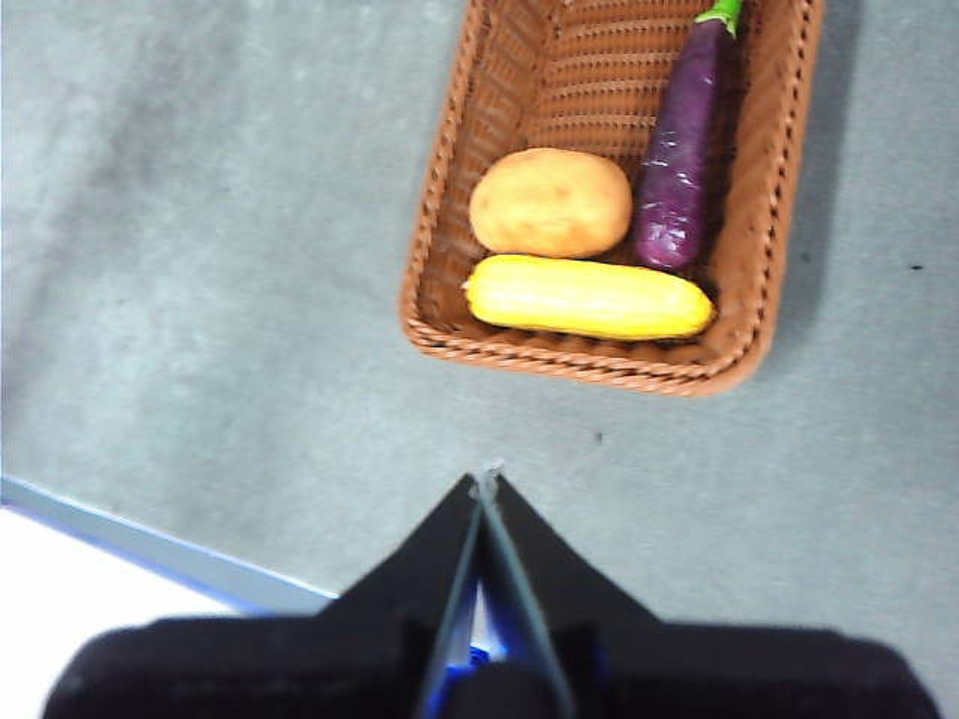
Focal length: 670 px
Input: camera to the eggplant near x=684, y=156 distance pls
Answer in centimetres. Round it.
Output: approx. 35 centimetres
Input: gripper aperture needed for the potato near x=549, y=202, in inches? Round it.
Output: approx. 2 inches
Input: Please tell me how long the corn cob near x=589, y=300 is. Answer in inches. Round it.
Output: approx. 5 inches
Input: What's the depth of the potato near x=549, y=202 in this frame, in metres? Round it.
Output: approx. 0.35 metres
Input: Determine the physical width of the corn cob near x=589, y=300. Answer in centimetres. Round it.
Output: approx. 4 centimetres
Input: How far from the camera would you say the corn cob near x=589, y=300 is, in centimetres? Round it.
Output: approx. 35 centimetres
